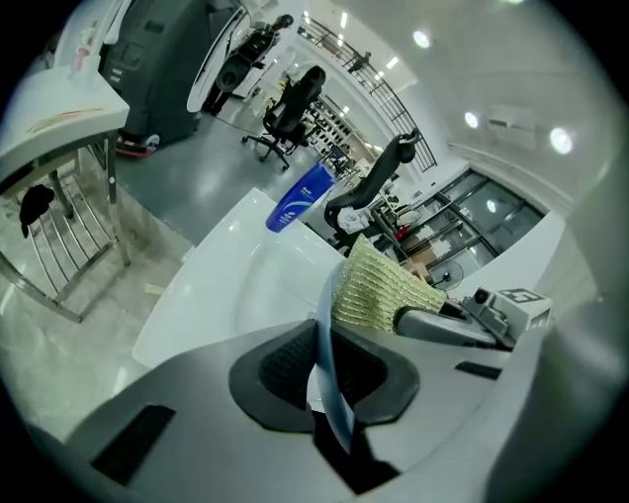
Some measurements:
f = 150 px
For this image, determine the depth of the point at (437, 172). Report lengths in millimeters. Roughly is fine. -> 4200 millimetres.
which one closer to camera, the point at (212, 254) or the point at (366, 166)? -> The point at (212, 254).
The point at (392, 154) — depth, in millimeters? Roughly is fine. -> 730 millimetres.
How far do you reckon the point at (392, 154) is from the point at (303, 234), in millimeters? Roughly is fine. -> 780 millimetres.
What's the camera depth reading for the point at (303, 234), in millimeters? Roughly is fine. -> 418 millimetres.
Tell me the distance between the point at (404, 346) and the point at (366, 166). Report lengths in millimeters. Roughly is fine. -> 5586 millimetres.
